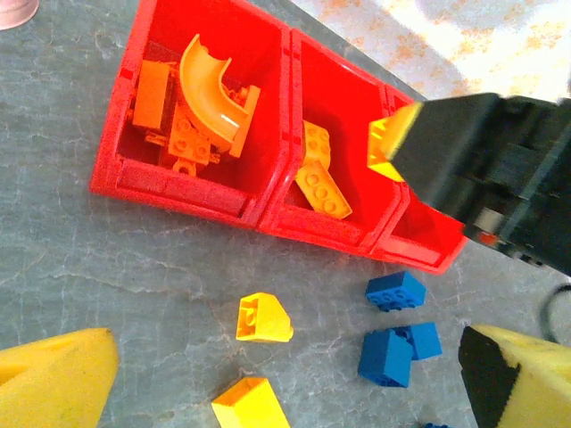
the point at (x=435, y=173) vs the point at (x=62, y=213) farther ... point at (x=62, y=213)
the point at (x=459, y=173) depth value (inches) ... 7
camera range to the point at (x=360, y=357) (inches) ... 13
